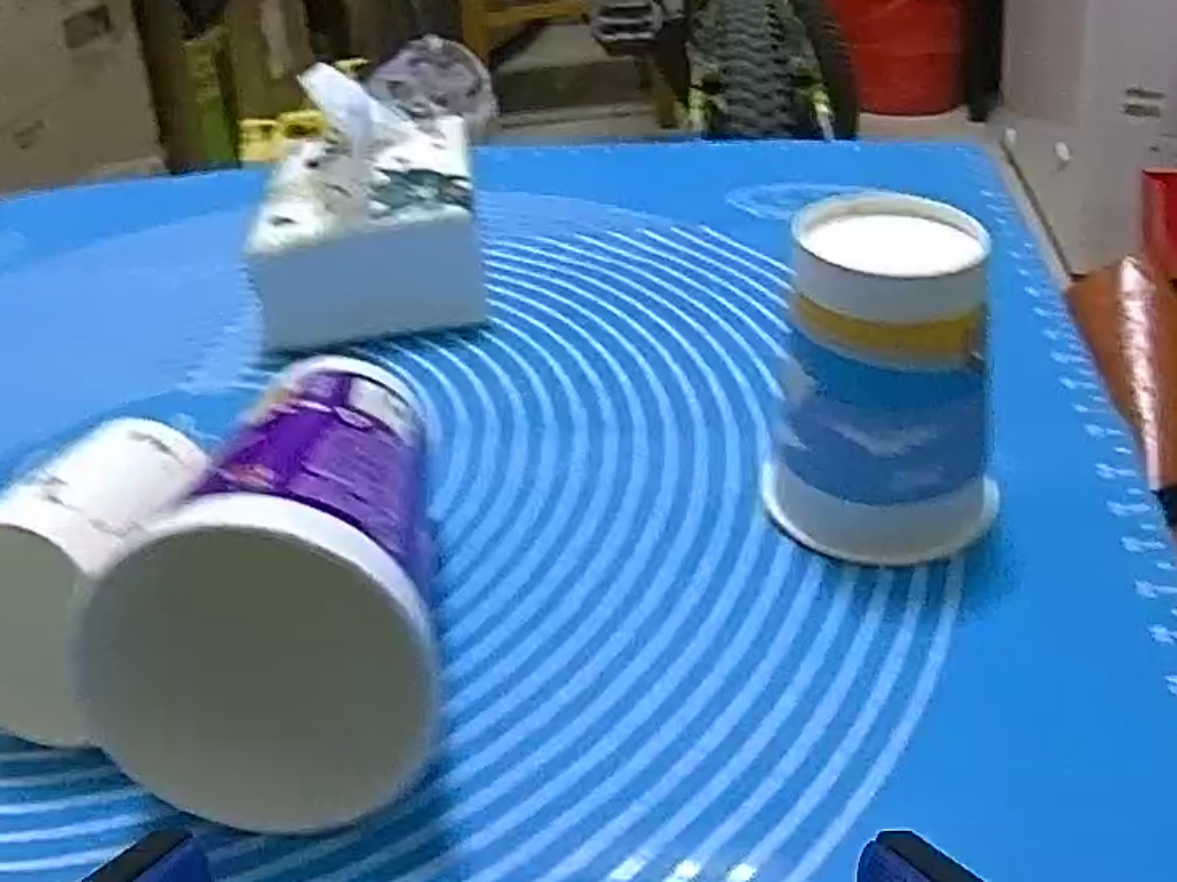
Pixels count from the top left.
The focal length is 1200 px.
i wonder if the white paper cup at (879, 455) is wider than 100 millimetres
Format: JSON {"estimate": false}
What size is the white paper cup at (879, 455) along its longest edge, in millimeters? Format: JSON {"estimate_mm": 101}
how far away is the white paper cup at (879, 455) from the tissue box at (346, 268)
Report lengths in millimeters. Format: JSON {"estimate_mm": 230}
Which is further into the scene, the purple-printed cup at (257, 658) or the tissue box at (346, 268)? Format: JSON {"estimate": "tissue box"}
